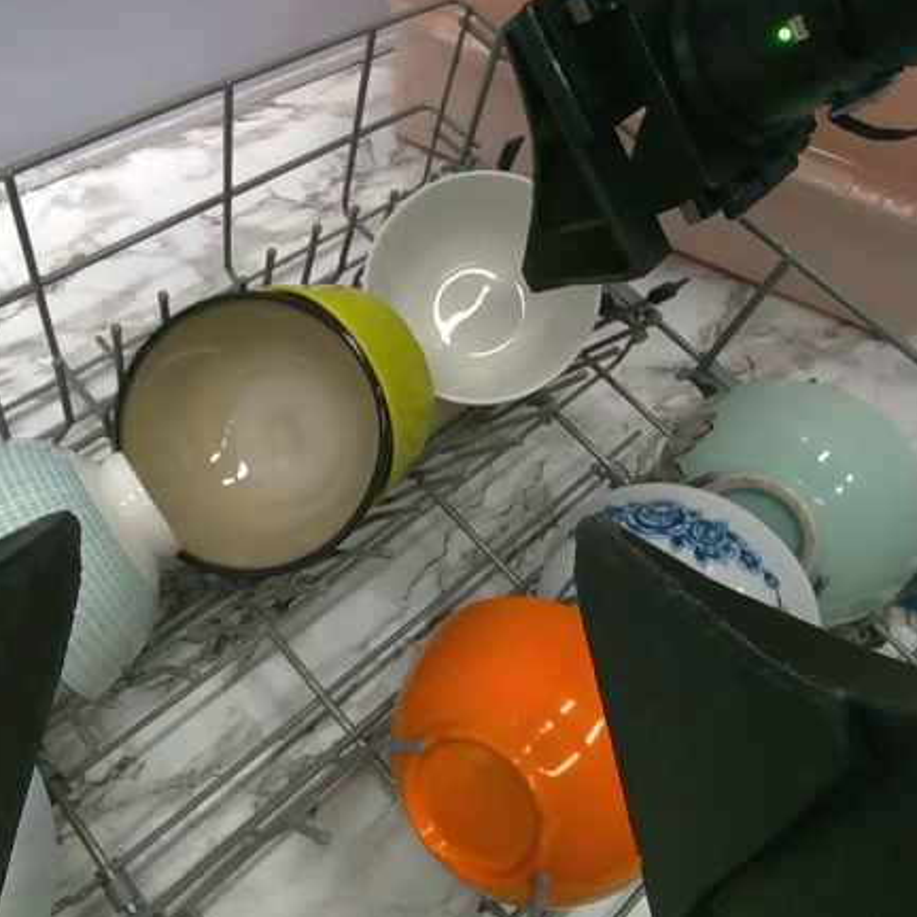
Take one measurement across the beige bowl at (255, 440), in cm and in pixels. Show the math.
Real size ≈ 12.0 cm
Opposite edges: (184, 310), (331, 546)
Size in the image = √((331 − 184)² + (546 − 310)²) = 278 px
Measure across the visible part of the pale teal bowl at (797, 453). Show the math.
Real size ≈ 11.1 cm
Opposite edges: (714, 397), (913, 571)
Size in the image = √((913 − 714)² + (571 − 397)²) = 264 px
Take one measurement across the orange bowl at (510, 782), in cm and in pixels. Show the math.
Real size ≈ 9.9 cm
Opposite edges: (466, 607), (533, 886)
Size in the image = √((533 − 466)² + (886 − 607)²) = 287 px
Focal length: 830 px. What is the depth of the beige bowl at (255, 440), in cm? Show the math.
Depth = focal length × real size ÷ size in the image = 830 × 12.0 ÷ 278 = 35.8 cm
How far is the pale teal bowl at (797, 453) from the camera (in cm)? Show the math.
Depth = focal length × real size ÷ size in the image = 830 × 11.1 ÷ 264 = 34.9 cm
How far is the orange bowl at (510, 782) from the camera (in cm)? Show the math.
Depth = focal length × real size ÷ size in the image = 830 × 9.9 ÷ 287 = 28.6 cm
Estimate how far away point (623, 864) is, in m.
0.28
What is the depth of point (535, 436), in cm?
49.7
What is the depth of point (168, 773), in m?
0.37
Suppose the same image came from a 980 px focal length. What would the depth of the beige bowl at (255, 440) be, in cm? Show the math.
Depth = focal length × real size ÷ size in the image = 980 × 12.0 ÷ 278 = 42.3 cm
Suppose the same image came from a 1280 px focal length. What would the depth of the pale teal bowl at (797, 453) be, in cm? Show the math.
Depth = focal length × real size ÷ size in the image = 1280 × 11.1 ÷ 264 = 53.8 cm
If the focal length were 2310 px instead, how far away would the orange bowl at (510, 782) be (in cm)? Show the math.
Depth = focal length × real size ÷ size in the image = 2310 × 9.9 ÷ 287 = 79.7 cm
